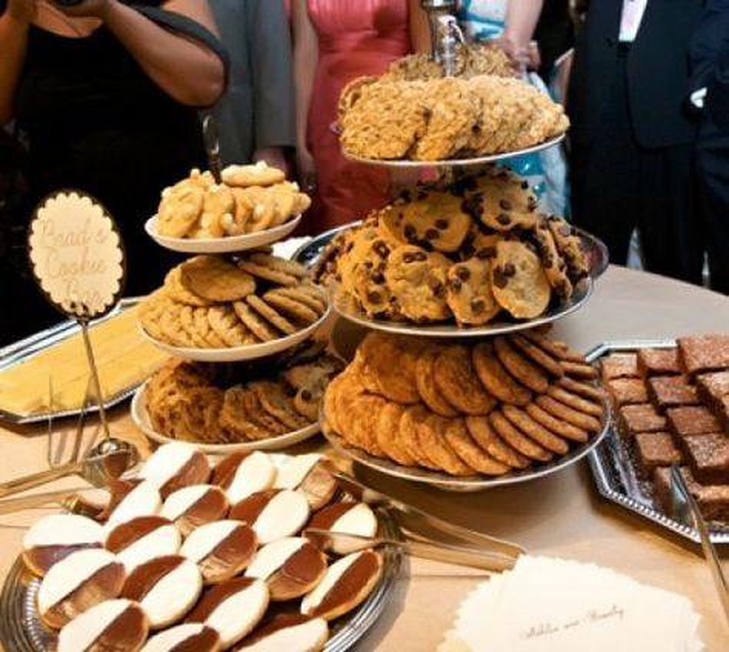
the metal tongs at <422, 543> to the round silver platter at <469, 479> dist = 0.09 meters.
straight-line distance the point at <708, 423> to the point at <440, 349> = 0.34 meters.
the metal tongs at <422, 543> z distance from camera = 1.57 meters.
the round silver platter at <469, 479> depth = 1.57 meters.
